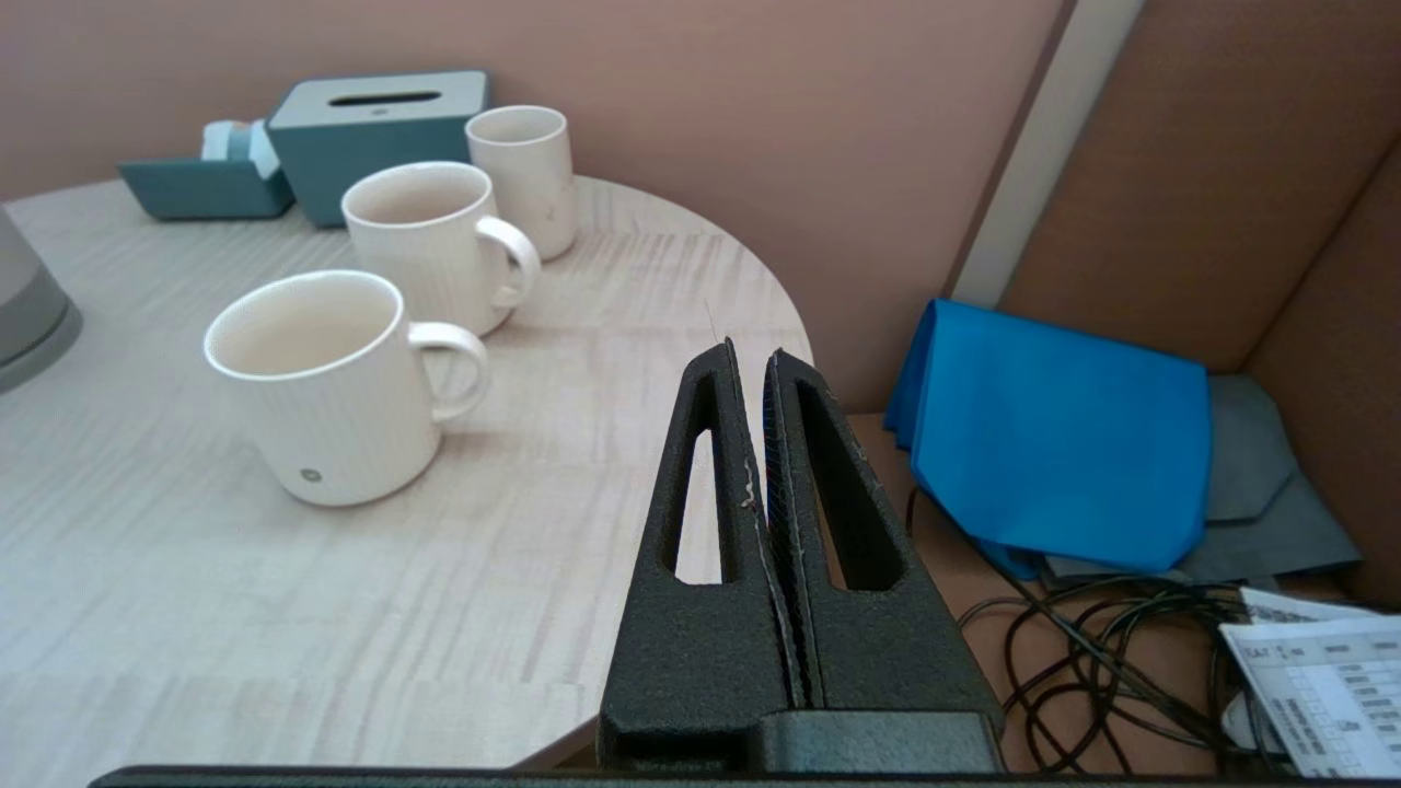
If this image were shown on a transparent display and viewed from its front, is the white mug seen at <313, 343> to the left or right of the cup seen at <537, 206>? left
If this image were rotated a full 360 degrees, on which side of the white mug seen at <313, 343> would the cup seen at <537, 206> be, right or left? right
